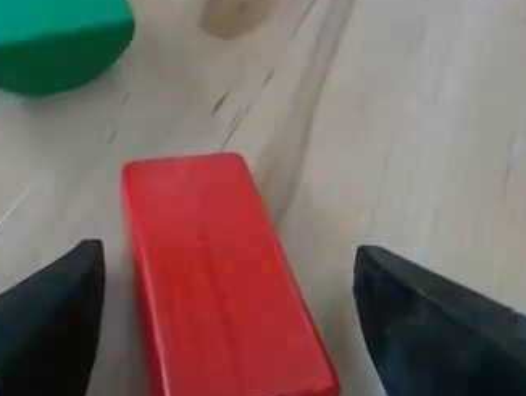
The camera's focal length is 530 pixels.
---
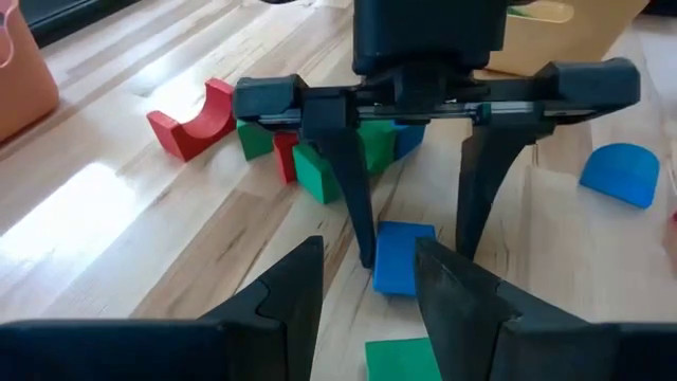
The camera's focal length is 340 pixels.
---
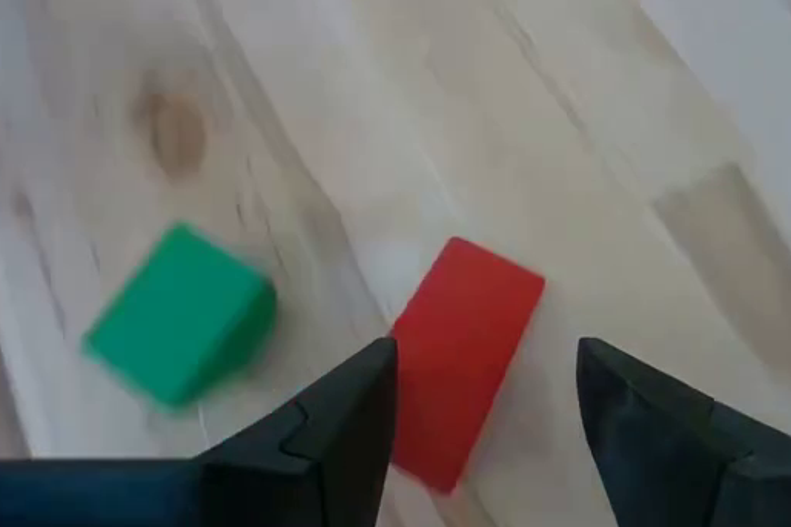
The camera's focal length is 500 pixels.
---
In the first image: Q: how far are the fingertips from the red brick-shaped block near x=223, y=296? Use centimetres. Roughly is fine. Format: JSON {"estimate_cm": 2}
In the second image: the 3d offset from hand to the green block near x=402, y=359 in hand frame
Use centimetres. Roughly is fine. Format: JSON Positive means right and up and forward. {"right_cm": 1, "up_cm": -5, "forward_cm": 1}
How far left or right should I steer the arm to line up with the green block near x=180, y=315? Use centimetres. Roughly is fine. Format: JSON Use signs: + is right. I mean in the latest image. {"right_cm": -7}
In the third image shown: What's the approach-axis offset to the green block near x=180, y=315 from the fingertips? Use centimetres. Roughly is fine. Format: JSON {"estimate_cm": 1}
